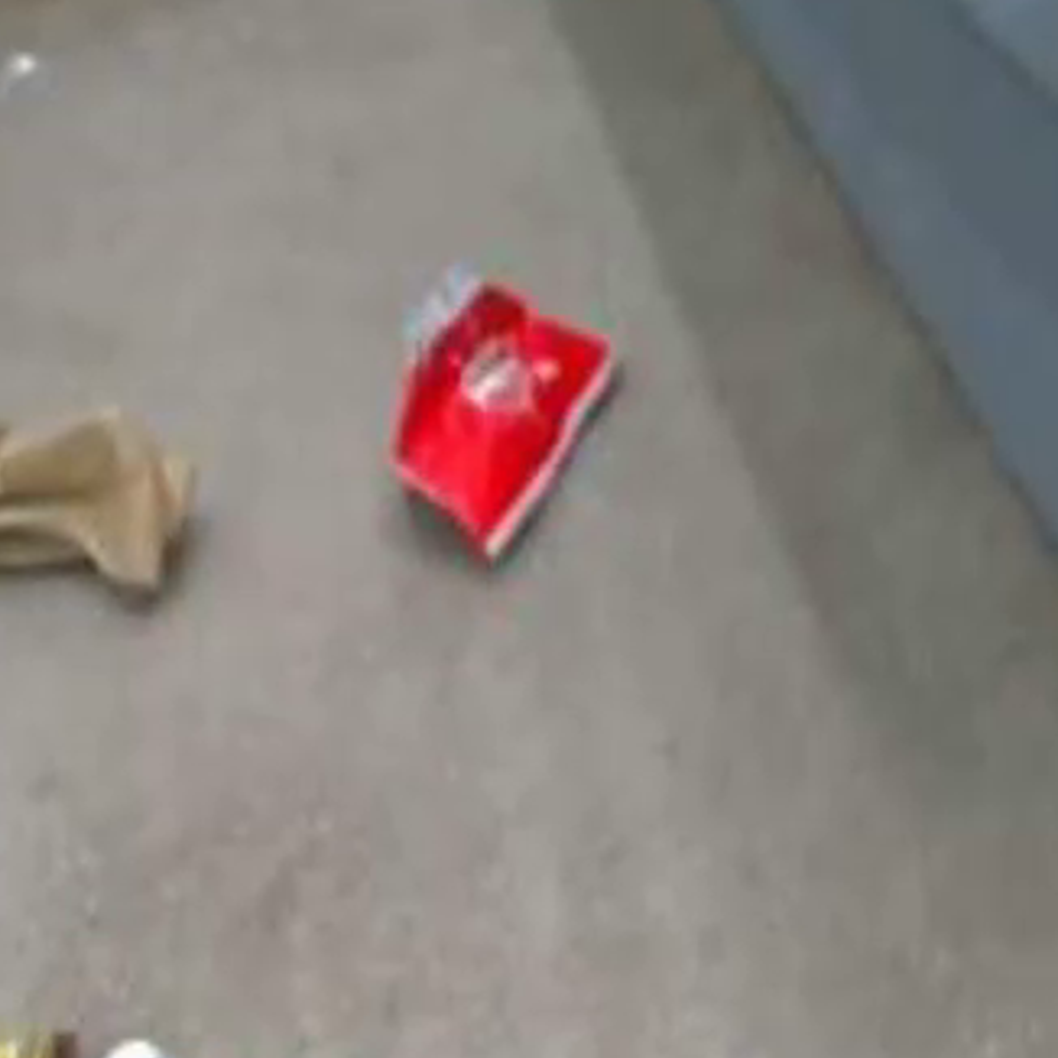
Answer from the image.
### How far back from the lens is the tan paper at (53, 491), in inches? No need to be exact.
~35 in.

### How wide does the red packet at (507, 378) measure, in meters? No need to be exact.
~0.09 m.

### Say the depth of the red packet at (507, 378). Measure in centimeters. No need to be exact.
~88 cm.

